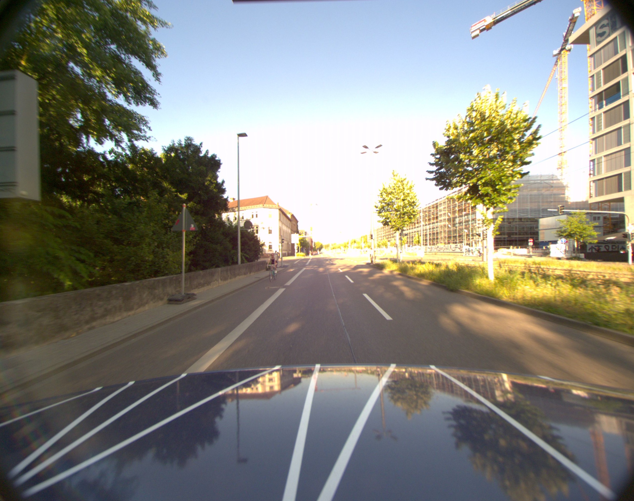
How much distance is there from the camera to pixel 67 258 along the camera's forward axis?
5.28 m

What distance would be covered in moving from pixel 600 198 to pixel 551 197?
3764 cm

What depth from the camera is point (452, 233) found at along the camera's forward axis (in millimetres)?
73208

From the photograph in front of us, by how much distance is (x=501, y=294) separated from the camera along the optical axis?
6.23 metres

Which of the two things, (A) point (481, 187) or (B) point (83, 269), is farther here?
(A) point (481, 187)

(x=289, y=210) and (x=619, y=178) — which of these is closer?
(x=619, y=178)

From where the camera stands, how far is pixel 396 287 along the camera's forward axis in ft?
31.0

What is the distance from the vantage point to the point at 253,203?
5671 cm

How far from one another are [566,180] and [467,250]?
39.0 metres

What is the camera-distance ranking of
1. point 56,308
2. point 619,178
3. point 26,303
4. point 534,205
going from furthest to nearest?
point 534,205 → point 619,178 → point 26,303 → point 56,308

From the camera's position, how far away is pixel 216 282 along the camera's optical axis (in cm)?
960

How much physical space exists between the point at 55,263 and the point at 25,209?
5.31ft

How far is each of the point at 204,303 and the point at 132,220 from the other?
3.55m

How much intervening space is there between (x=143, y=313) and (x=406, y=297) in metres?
7.67

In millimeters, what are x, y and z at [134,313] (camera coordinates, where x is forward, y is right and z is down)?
(5406, -4454, 1472)

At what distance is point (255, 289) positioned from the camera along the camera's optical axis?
1052 centimetres

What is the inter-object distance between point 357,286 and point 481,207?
5.58m

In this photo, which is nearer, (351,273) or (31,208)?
(31,208)

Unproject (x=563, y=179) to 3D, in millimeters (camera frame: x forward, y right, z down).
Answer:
(60474, 66501, -19799)

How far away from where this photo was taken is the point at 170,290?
263 inches

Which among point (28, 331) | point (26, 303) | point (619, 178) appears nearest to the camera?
point (28, 331)

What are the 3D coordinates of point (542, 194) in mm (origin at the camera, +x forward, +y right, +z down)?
(60650, 61150, -16027)

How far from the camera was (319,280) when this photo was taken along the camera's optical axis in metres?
12.5
